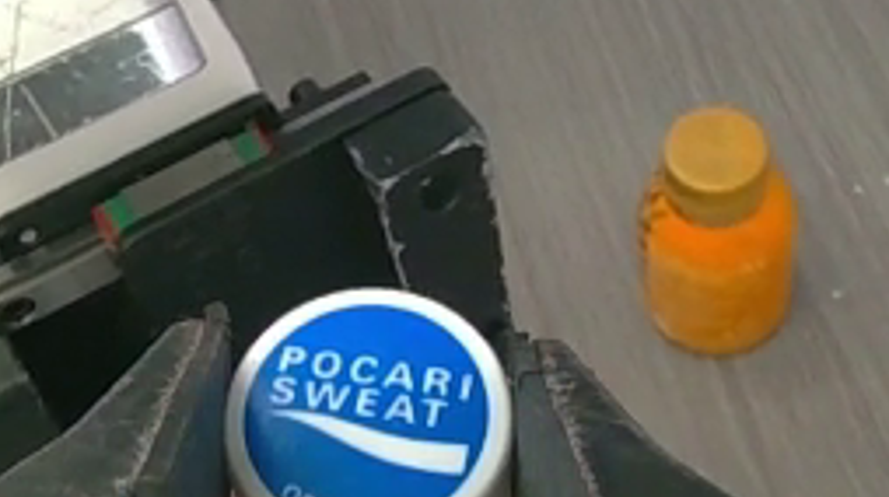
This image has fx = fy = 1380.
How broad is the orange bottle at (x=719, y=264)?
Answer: approx. 6.1 cm
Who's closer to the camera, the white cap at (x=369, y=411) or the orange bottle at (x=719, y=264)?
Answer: the white cap
